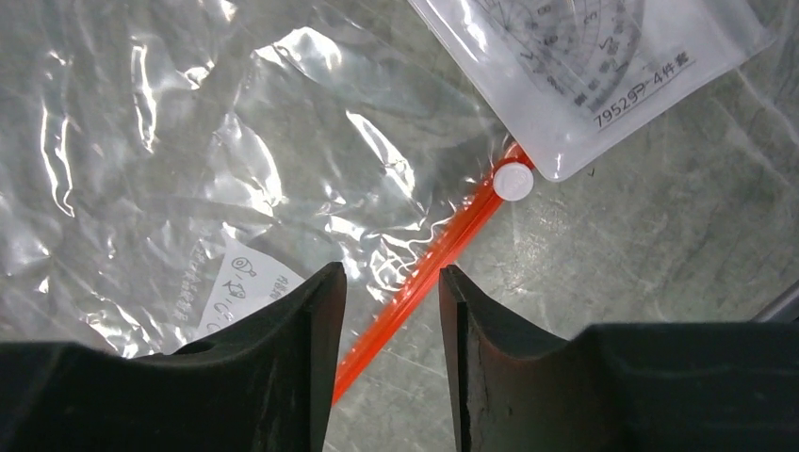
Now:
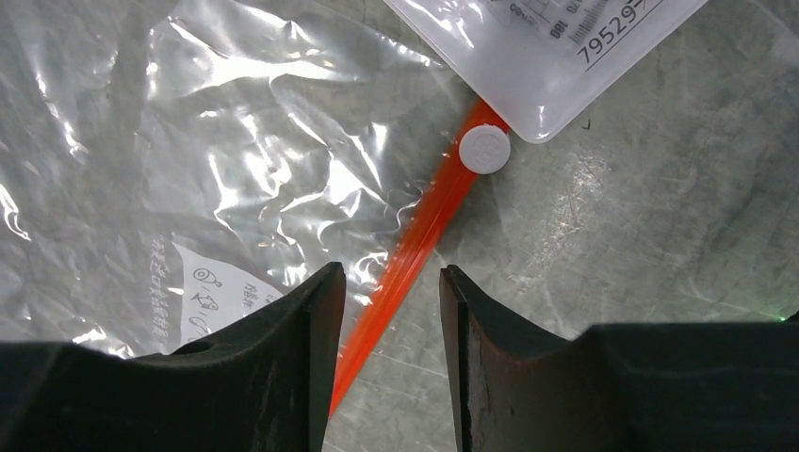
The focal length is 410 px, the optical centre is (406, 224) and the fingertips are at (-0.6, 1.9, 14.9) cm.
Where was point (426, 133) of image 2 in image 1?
[466, 163]
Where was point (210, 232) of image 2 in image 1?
[260, 225]
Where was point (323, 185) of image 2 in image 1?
[371, 196]
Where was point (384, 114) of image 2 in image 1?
[435, 144]
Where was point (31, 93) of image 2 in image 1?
[122, 86]
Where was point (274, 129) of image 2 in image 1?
[338, 144]
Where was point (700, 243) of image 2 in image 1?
[665, 274]
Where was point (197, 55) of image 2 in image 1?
[288, 76]
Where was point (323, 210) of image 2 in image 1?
[365, 217]
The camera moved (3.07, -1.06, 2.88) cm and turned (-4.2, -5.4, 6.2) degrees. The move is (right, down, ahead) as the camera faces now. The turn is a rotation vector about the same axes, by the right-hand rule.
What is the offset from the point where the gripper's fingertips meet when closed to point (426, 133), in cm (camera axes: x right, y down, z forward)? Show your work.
Match in image 1: (466, 163)
Lens distortion: small
With the camera's turn undone = (466, 163) rotated by (4.2, 5.4, -6.2) degrees = (498, 122)
Parallax in x = 498 - 426 = 72 px
Pixels from centre = 498 - 406 = 92 px
Depth = (focal length × move right - pixels from centre × move ahead) / parallax = (410 × 3.07 - 92 × 2.88) / 72 = (1258.7 - 264.96) / 72 = 993.74 / 72 = 13.8 cm
Right of the camera = (x - centre x) × depth / focal length = (426 - 406) × 13.8 / 410 = 0.7 cm
Down from the camera = (y - centre y) × depth / focal length = (133 - 224) × 13.8 / 410 = -3.1 cm
Offset = (right, down, depth) - fingertips = (0.7, -3.1, 13.8) - (-0.6, 1.9, 14.9) = (1.3, -5.0, -1.1) cm
Is that point where the fingertips would close? no
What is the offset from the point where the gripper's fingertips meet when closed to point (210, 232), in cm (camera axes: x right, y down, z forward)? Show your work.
Match in image 1: (260, 225)
Lens distortion: small
With the camera's turn undone = (260, 225) rotated by (4.2, 5.4, -6.2) degrees = (301, 209)
Parallax in x = 301 - 210 = 91 px
Pixels from centre = 301 - 406 = -105 px
Depth = (focal length × move right - pixels from centre × move ahead) / parallax = (410 × 3.07 - (-105) × 2.88) / 91 = (1258.7 - (-302.4)) / 91 = 1561.1 / 91 = 17.2 cm
Right of the camera = (x - centre x) × depth / focal length = (210 - 406) × 17.2 / 410 = -8.2 cm
Down from the camera = (y - centre y) × depth / focal length = (232 - 224) × 17.2 / 410 = 0.3 cm
Offset = (right, down, depth) - fingertips = (-8.2, 0.3, 17.2) - (-0.6, 1.9, 14.9) = (-7.6, -1.6, 2.3) cm
Is that point where the fingertips would close? no
